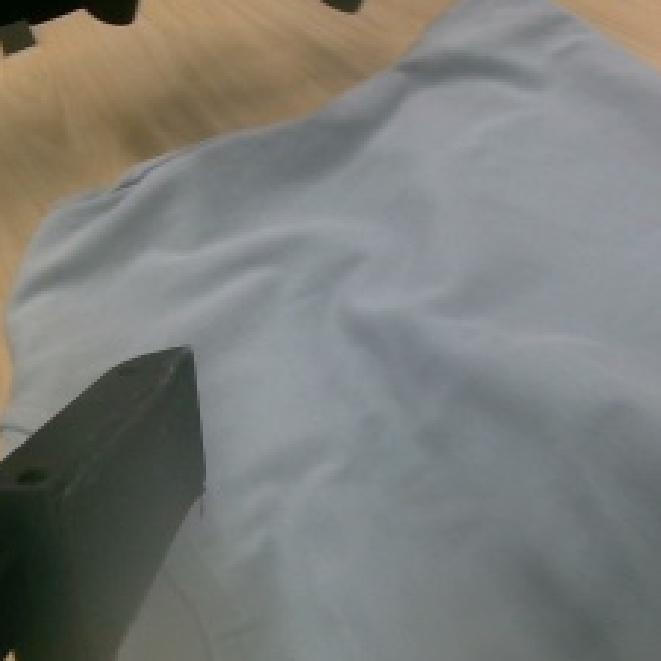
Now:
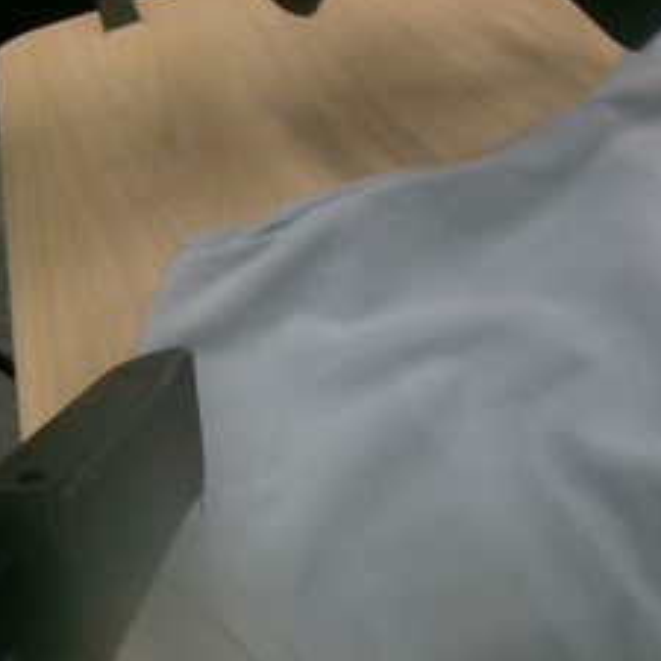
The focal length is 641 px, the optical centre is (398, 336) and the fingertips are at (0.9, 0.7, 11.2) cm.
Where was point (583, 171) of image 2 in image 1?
[381, 124]
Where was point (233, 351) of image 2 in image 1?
[93, 281]
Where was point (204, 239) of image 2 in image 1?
[70, 199]
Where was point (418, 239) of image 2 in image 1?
[246, 184]
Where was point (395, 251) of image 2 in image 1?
[227, 194]
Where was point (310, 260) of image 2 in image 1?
[156, 206]
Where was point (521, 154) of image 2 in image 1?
[329, 111]
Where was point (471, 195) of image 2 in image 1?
[287, 147]
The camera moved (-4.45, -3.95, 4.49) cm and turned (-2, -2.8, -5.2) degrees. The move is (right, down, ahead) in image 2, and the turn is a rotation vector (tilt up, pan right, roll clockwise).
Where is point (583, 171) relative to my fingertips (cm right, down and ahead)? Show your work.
Match in image 1: (381, 124)
Lens distortion: small
Corrected for the turn = (381, 124) rotated by (2, 2.8, 5.2) degrees = (433, 100)
Disparity in x = 433 - 583 = -150 px
Pixels from centre = 433 - 398 = 35 px
Depth = (focal length × move right - pixels from centre × move ahead) / disparity = (641 × (-4.45) - 35 × 4.49) / (-150) = (-2852.45 - 157.15) / (-150) = -3009.6 / (-150) = 20.1 cm
Right of the camera = (x - centre x) × depth / focal length = (583 - 398) × 20.1 / 641 = 5.8 cm
Down from the camera = (y - centre y) × depth / focal length = (171 - 336) × 20.1 / 641 = -5.2 cm
From the fingertips = (right, down, depth) - fingertips = (5.8, -5.2, 20.1) - (0.9, 0.7, 11.2) = (4.9, -5.9, 8.9) cm
Is that point where the fingertips would close? no
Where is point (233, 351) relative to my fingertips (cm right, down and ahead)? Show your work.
Match in image 1: (93, 281)
Lens distortion: small
Corrected for the turn = (93, 281) rotated by (2, 2.8, 5.2) degrees = (136, 234)
Disparity in y = 234 - 351 = -117 px
Pixels from centre = 234 - 336 = -102 px
Depth = (focal length × move down - pixels from centre × move ahead) / disparity = (641 × (-3.95) - (-102) × 4.49) / (-117) = (-2531.95 - (-457.98)) / (-117) = -2073.97 / (-117) = 17.7 cm
Right of the camera = (x - centre x) × depth / focal length = (233 - 398) × 17.7 / 641 = -4.6 cm
Down from the camera = (y - centre y) × depth / focal length = (351 - 336) × 17.7 / 641 = 0.4 cm
From the fingertips = (right, down, depth) - fingertips = (-4.6, 0.4, 17.7) - (0.9, 0.7, 11.2) = (-5.5, -0.3, 6.5) cm
Is that point where the fingertips would close? no
